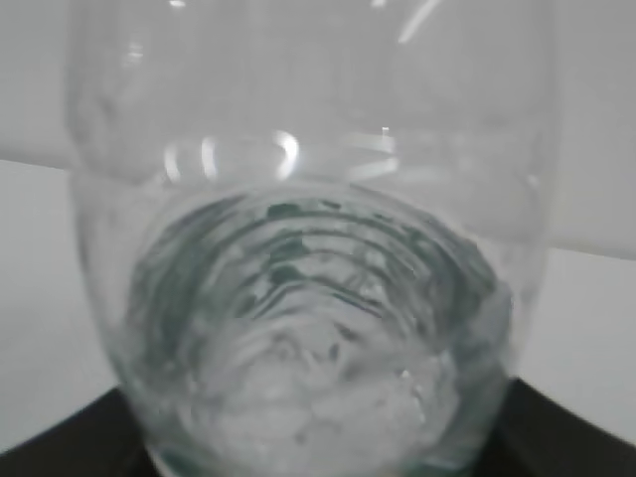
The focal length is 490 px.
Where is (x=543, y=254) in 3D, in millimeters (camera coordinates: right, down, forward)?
(217, 34, 479)

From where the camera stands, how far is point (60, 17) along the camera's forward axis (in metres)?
0.557

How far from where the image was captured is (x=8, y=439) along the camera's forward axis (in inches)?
11.75

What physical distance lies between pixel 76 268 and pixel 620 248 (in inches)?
20.80

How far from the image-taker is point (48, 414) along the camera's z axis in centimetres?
31.5

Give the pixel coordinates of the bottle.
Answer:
[307,200]

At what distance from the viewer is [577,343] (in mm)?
376

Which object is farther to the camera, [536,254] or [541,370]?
[536,254]

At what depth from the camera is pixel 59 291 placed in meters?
0.428

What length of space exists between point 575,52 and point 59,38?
548 millimetres

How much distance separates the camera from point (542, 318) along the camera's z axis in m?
0.400

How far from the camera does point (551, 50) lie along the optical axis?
0.422 m

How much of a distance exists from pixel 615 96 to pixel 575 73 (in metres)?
0.040

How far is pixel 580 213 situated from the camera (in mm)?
485

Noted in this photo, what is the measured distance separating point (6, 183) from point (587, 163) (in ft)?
2.191

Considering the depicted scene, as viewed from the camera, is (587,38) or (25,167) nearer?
(587,38)

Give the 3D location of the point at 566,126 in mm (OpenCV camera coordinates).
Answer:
(225, -86, 449)

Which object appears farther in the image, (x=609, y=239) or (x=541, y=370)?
(x=609, y=239)
